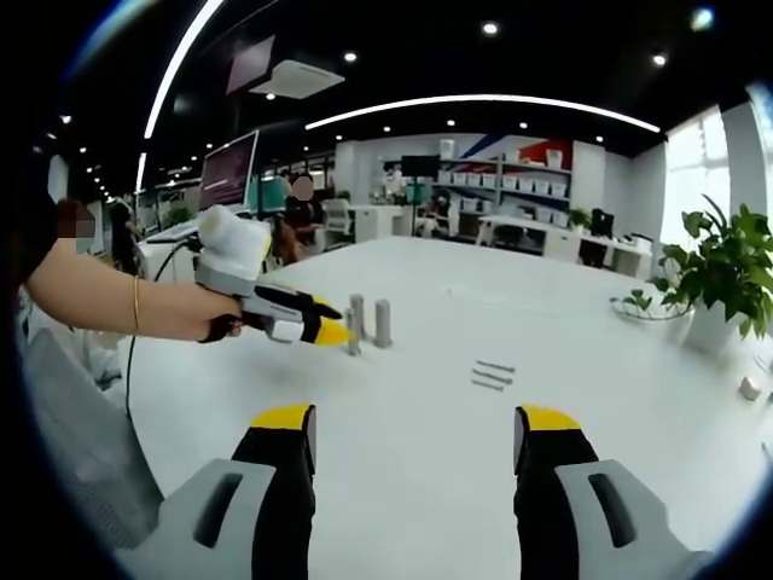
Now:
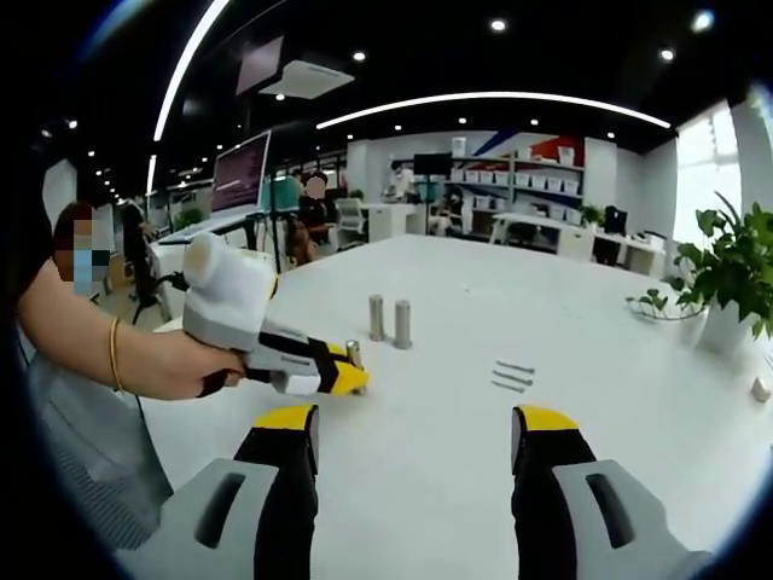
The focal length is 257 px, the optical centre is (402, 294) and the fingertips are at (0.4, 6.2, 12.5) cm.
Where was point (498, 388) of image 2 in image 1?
[477, 386]
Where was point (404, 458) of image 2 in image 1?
[385, 455]
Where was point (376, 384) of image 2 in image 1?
[357, 382]
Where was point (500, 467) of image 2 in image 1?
[495, 466]
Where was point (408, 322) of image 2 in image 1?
[388, 321]
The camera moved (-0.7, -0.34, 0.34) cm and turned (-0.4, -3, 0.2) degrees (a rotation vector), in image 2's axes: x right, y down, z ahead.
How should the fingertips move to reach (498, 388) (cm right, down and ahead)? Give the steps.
Same point in image 1: (477, 386)
Lens distortion: small
With the camera's turn undone = (477, 386) rotated by (0.4, 3, -0.2) degrees = (492, 385)
Shift in x = 492 - 498 = -6 px, too small to triangulate
Depth by eye: about 26.8 cm
Right of the camera: about 11.0 cm
Down from the camera: about 10.8 cm
Offset = (right, down, depth) - fingertips = (11.0, 10.8, 26.8) - (0.4, 6.2, 12.5) = (10.6, 4.6, 14.3) cm
Would closing now pinch that exact spot? no
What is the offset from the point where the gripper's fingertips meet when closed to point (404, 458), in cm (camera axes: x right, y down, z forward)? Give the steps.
Same point in image 1: (385, 455)
Lens distortion: too large to triangulate
Depth by eye: about 18.8 cm
Right of the camera: about 0.1 cm
Down from the camera: about 14.1 cm
Offset = (right, down, depth) - fingertips = (0.1, 14.1, 18.8) - (0.4, 6.2, 12.5) = (-0.3, 7.9, 6.3) cm
Would closing now pinch that exact spot? no
